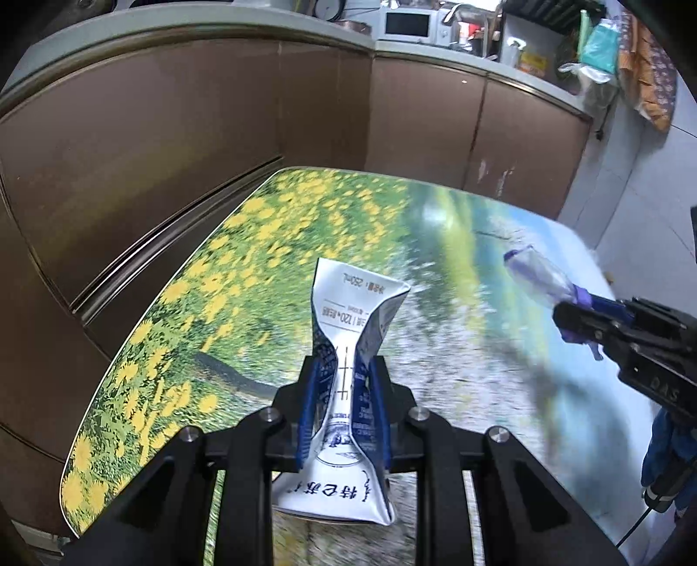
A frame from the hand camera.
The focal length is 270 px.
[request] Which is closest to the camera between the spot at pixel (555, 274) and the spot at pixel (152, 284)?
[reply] spot at pixel (555, 274)
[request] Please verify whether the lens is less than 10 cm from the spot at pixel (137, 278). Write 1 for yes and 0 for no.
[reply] 0
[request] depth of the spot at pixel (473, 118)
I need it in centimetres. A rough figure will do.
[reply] 77
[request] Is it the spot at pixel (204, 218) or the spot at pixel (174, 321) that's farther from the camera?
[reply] spot at pixel (204, 218)
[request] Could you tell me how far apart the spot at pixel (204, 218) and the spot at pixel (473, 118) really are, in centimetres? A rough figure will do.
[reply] 98
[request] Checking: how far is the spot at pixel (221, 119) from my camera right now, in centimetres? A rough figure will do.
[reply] 38
